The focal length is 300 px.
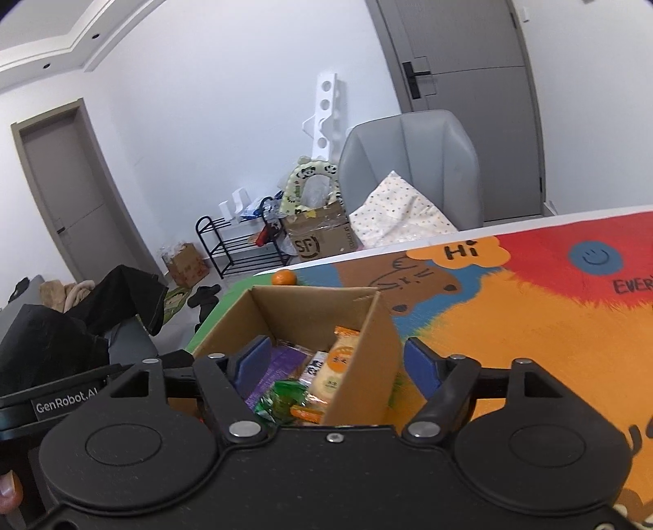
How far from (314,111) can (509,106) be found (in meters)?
1.217

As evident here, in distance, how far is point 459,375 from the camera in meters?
0.082

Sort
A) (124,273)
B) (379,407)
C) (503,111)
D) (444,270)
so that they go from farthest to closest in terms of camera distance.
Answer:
1. (503,111)
2. (124,273)
3. (444,270)
4. (379,407)

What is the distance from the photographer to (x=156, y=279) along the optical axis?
4.693 feet

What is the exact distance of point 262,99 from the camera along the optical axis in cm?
171.6

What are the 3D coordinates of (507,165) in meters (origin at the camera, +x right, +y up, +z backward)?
(1.097, 0.658, -1.647)

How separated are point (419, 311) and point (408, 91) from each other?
5.363 feet

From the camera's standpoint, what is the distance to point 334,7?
1311 mm

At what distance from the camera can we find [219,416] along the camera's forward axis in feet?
0.198

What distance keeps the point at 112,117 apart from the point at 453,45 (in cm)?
268.5

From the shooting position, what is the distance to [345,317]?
0.293m

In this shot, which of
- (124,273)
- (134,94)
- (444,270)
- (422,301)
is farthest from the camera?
(134,94)

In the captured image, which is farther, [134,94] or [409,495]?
[134,94]

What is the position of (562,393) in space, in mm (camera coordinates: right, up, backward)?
(65, -36, -64)

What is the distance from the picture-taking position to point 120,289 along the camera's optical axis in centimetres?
124.0

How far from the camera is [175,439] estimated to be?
0.048 m

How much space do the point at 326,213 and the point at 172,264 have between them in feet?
4.874

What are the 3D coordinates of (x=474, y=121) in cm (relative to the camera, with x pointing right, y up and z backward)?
(83.8, 88.8, -155.2)

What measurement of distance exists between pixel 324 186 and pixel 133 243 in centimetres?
194.7

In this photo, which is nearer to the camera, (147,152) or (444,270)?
(444,270)

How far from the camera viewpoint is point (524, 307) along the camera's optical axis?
31.2 cm

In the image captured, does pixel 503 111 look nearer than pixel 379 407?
No

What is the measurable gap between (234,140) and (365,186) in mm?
1354
